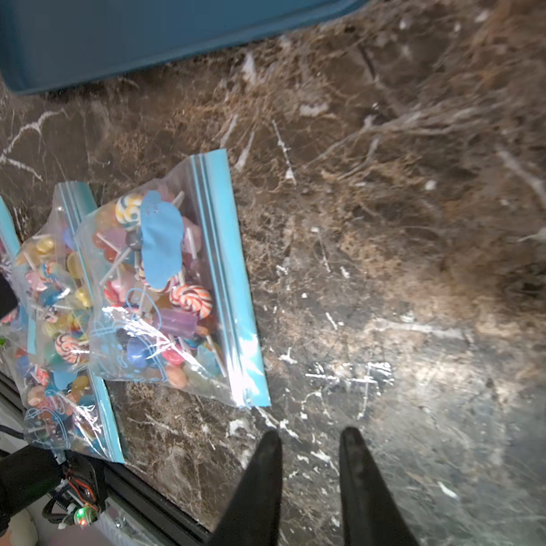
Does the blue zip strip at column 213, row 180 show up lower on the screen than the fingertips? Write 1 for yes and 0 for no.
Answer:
0
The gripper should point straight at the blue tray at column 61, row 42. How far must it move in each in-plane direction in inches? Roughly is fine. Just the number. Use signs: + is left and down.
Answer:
+8, -5
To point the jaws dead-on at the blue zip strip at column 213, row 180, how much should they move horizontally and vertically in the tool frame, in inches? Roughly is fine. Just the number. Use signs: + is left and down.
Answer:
+2, -2
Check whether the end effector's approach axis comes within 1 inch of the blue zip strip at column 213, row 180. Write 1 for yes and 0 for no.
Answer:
0
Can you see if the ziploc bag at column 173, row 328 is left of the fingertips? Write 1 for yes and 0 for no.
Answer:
1
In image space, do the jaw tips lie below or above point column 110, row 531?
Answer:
above
